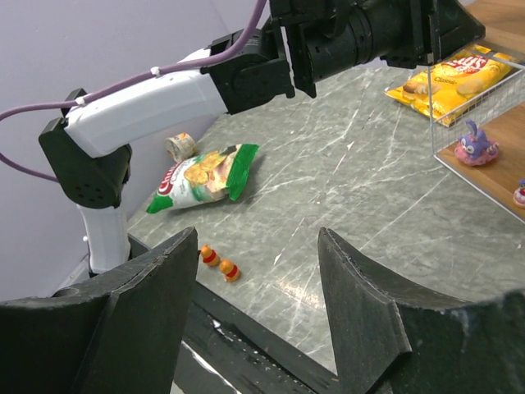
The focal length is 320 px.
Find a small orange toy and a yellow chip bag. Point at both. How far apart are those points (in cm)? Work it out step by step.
Small orange toy: at (228, 268), depth ≈ 60.0 cm
Yellow chip bag: at (460, 78), depth ≈ 66.0 cm
Offset across the image ≈ 60.6 cm
Depth offset = 66.0 − 60.0 = 6.0 cm
Straight-line distance = √(offset across the image² + depth offset²) = √(60.6² + 6.0²) = 60.9 cm
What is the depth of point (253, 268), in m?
0.62
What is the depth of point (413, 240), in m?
0.52
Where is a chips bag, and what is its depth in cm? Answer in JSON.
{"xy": [210, 176], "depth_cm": 72.0}
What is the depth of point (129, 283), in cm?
8.2
